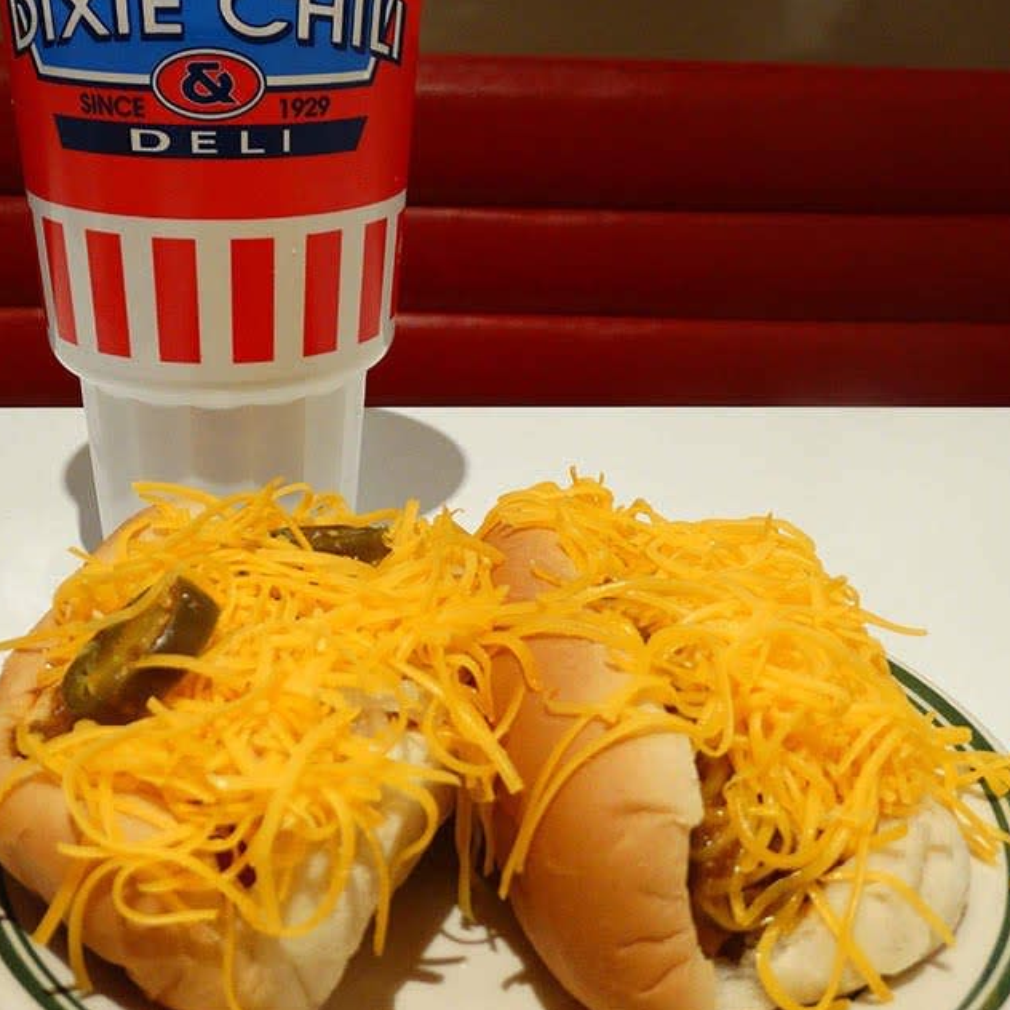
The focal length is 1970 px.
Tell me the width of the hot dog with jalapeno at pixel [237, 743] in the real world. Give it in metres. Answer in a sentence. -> In reality, the hot dog with jalapeno at pixel [237, 743] is 0.091 m wide.
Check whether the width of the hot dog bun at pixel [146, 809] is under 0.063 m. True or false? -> False.
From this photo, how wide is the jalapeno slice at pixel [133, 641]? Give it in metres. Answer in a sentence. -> The true width of the jalapeno slice at pixel [133, 641] is 0.018 m.
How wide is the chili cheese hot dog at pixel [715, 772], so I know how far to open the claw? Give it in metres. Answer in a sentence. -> The true width of the chili cheese hot dog at pixel [715, 772] is 0.091 m.
